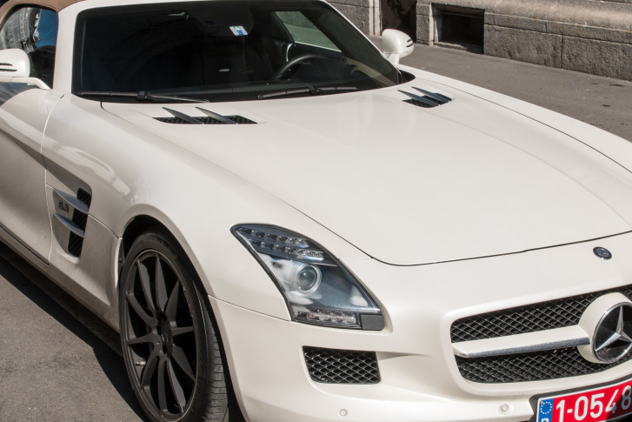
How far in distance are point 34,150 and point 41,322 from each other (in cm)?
79

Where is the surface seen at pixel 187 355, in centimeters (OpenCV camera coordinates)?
(-42, 47, 367)

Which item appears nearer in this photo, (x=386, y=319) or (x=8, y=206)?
(x=386, y=319)

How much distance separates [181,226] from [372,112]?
51.7 inches

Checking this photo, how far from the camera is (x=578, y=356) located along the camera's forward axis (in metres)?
3.35

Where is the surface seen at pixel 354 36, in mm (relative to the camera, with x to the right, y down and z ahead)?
(185, -840, 5375)

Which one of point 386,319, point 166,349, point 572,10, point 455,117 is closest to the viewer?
point 386,319

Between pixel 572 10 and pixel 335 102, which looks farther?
pixel 572 10

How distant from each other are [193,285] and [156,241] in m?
0.27

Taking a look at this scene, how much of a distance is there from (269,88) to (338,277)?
169 cm

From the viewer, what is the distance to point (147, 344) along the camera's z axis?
3.90m

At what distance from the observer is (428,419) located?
126 inches

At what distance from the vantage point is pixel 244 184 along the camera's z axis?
366 cm

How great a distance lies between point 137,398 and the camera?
3.93 meters

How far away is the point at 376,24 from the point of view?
13.6m

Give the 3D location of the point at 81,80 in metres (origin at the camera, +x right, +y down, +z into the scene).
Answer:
(-0.98, -0.54, 4.66)

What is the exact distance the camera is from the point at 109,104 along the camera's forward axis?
4.51m

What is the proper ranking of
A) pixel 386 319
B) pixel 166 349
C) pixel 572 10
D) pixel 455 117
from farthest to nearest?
pixel 572 10, pixel 455 117, pixel 166 349, pixel 386 319

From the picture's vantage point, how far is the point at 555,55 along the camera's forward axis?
1089cm

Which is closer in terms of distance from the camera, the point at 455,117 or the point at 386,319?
the point at 386,319

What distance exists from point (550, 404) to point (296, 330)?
79cm

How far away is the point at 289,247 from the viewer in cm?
334

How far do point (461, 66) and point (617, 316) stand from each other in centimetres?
805
